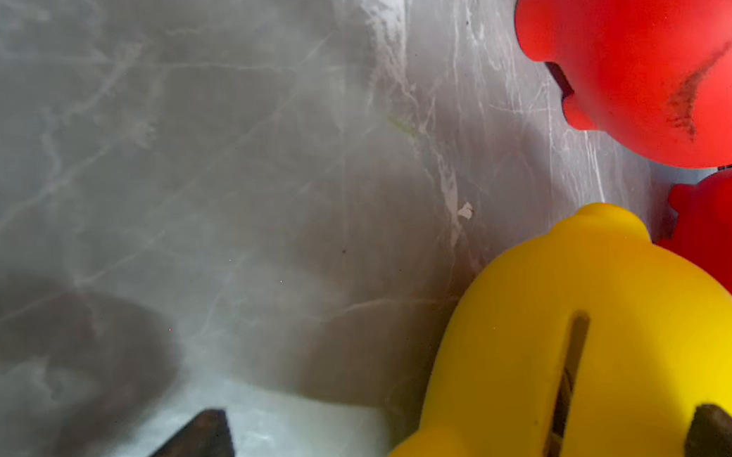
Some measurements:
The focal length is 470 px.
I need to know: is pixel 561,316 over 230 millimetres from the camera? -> no
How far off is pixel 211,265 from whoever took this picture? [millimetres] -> I'd estimate 118 millimetres.
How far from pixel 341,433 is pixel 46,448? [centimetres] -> I get 6.9 centimetres.
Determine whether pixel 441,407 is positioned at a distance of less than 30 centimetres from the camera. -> yes
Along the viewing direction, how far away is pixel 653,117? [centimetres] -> About 14.8 centimetres.
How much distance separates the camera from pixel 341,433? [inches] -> 5.9 inches, roughly.
